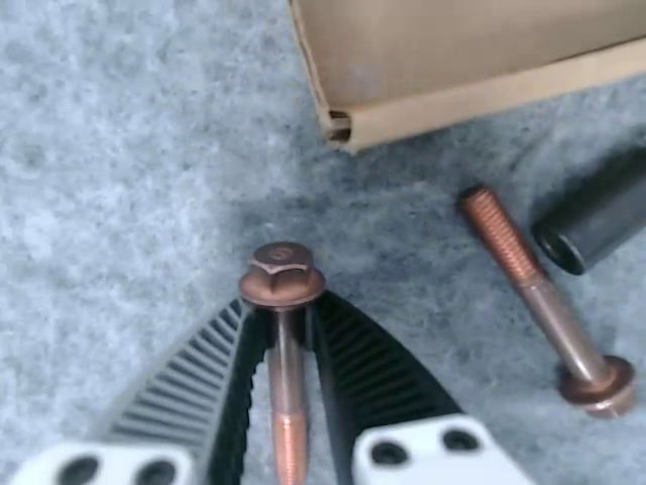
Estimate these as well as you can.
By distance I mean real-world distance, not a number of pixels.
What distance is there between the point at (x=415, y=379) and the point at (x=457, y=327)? Somewhere around 5.6 centimetres.
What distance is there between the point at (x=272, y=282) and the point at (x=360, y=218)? Somewhere around 3.8 centimetres.
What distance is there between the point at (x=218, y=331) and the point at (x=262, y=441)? Somewhere around 5.8 centimetres.
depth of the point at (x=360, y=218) The camera is 13.6 centimetres from the point at (x=360, y=218).
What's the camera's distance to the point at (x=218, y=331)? I'd say 10.6 centimetres.
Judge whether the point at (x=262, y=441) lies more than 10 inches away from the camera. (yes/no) No
